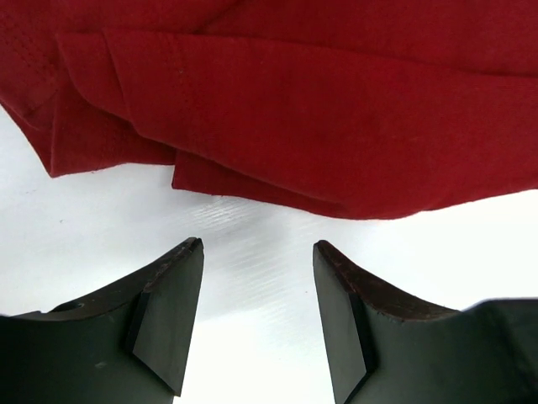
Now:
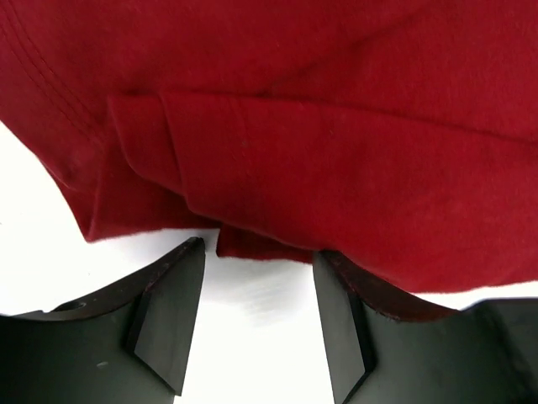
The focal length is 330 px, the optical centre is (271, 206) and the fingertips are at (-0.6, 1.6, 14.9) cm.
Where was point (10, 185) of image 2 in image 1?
out of view
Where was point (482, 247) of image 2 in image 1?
[415, 168]
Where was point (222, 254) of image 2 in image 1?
[177, 187]
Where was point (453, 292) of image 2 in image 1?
[394, 218]
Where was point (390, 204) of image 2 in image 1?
[323, 128]
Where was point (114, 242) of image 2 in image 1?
[77, 176]
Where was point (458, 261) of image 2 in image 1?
[395, 186]
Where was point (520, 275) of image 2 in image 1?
[454, 196]
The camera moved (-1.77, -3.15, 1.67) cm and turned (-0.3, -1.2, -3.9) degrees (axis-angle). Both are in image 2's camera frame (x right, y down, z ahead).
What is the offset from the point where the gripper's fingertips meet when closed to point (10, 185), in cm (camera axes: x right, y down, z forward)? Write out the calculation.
Match in image 1: out of view, so can't triangulate
Depth ≈ 13.6 cm
Right of the camera = (x - centre x) · depth / focal length = (10 - 271) · 13.6 / 330 = -10.8 cm
Down from the camera = (y - centre y) · depth / focal length = (185 - 206) · 13.6 / 330 = -0.9 cm
From the fingertips = (right, down, depth) - fingertips = (-10.8, -0.9, 13.6) - (-0.6, 1.6, 14.9) = (-10.2, -2.5, -1.3) cm
Between the fingers? no
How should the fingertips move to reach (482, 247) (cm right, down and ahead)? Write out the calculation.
Match in image 1: (415, 168)
Lens distortion: small
With the camera's turn undone = (415, 168) rotated by (0.3, 1.2, 3.9) degrees = (426, 176)
Disparity in y = 176 - 247 = -71 px
Pixels from centre = 176 - 206 = -30 px
Depth = (focal length · move down - pixels from centre · move ahead) / disparity = (330 · (-3.15) - (-30) · 1.67) / (-71) = (-1039.5 - (-50.1)) / (-71) = -989.4 / (-71) = 13.9 cm
Right of the camera = (x - centre x) · depth / focal length = (482 - 271) · 13.9 / 330 = 8.9 cm
Down from the camera = (y - centre y) · depth / focal length = (247 - 206) · 13.9 / 330 = 1.7 cm
From the fingertips = (right, down, depth) - fingertips = (8.9, 1.7, 13.9) - (-0.6, 1.6, 14.9) = (9.5, 0.1, -1.0) cm
Between the fingers? no
